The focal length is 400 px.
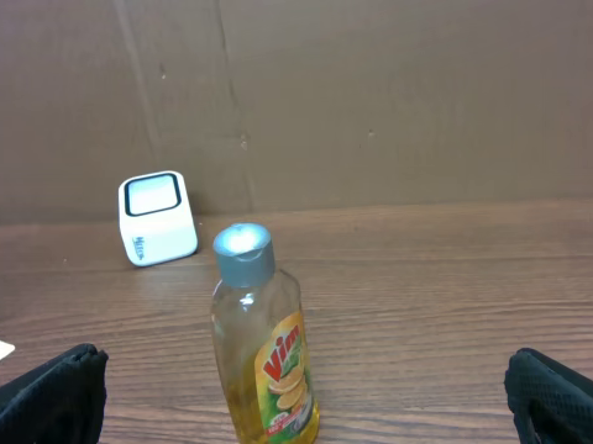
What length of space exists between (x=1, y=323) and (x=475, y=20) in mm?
666

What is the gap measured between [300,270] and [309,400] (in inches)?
8.82

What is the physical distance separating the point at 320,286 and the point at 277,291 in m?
0.225

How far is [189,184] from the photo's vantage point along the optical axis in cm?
66.2

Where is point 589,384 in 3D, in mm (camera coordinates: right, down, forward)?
(54, 30, 71)

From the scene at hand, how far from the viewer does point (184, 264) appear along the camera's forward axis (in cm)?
53.4

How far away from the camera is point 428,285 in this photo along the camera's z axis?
42.4 centimetres

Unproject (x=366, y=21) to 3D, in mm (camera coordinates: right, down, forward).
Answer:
(92, -261, 514)

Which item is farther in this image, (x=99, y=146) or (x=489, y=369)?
(x=99, y=146)

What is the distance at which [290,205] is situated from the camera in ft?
2.137

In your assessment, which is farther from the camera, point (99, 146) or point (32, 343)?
point (99, 146)

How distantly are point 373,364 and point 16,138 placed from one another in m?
0.675

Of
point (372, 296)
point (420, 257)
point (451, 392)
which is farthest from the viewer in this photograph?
point (420, 257)

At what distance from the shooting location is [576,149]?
54.3cm

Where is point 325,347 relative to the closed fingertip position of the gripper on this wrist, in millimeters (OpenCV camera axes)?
(22, 79, 267)

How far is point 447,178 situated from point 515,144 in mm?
103

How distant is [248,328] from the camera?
0.225 metres

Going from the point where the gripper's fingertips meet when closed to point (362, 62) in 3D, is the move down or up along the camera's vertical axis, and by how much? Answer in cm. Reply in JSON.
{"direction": "up", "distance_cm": 25.1}

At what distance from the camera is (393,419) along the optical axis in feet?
0.935

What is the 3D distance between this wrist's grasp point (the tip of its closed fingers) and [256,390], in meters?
0.161

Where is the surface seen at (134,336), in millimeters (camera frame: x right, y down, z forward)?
(-162, 115, 410)

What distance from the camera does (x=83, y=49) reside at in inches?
23.18

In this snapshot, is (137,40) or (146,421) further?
(137,40)

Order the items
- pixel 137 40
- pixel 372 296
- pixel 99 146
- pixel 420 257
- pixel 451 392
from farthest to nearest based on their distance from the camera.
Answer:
pixel 99 146
pixel 137 40
pixel 420 257
pixel 372 296
pixel 451 392

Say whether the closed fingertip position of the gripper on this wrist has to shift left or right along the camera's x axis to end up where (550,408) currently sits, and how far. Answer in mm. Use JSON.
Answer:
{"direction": "right", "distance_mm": 46}

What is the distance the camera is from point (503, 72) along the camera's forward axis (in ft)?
1.684

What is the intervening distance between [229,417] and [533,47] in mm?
549
